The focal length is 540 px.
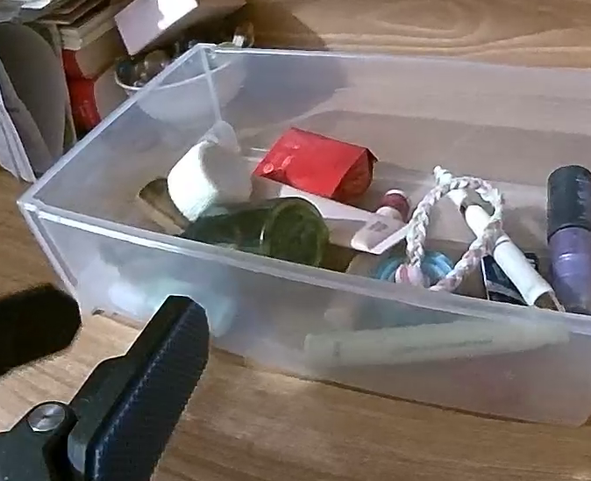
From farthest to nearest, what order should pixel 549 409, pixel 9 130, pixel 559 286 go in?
pixel 9 130
pixel 559 286
pixel 549 409

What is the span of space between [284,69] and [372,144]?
0.228 feet

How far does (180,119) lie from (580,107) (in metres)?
0.233

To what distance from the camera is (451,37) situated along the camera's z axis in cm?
35.6

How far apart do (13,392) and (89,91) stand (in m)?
0.231

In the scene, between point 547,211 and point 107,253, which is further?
point 547,211

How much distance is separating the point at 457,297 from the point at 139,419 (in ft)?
0.339

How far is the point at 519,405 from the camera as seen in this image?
18.7 cm

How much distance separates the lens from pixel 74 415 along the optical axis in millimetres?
82

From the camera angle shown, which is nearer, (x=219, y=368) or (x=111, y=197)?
(x=219, y=368)

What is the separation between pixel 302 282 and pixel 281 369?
76mm

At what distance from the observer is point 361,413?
21.5cm

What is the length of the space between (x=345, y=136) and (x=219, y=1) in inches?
5.65

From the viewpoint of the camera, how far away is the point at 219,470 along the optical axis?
20.7 cm

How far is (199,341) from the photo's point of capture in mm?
114

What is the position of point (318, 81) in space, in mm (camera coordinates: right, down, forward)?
(12, -92, 305)

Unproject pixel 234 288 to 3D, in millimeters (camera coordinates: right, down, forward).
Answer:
(-23, 18, 199)

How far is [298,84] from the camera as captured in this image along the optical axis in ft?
1.026

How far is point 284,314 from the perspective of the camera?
0.198 m

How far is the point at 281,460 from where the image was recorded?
20.6cm

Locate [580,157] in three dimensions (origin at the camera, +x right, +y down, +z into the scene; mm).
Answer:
(157, -43, 268)

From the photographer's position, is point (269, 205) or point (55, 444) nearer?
point (55, 444)

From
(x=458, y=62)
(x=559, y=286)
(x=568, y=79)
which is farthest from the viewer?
(x=458, y=62)
